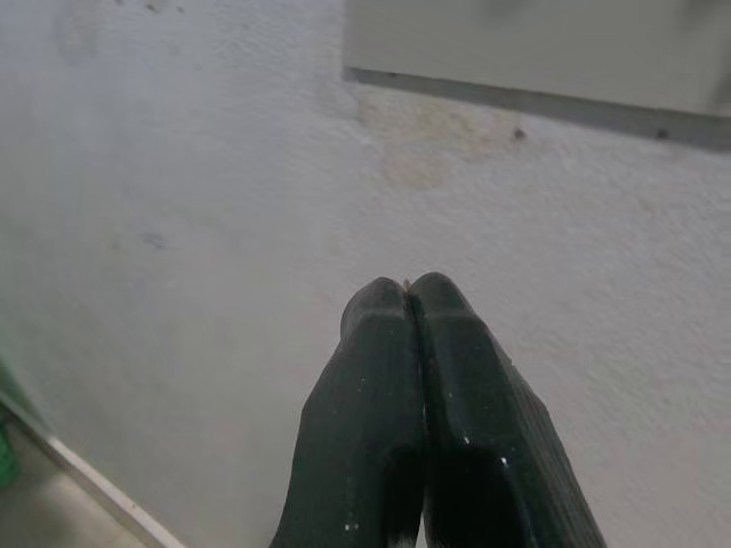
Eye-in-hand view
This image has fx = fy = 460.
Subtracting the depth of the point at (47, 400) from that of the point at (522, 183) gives -668 mm.
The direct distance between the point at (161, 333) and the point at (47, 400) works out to 590 mm.
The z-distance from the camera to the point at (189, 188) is 337 mm.
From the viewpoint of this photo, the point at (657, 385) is 201 mm away.
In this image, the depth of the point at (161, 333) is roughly 464 mm.
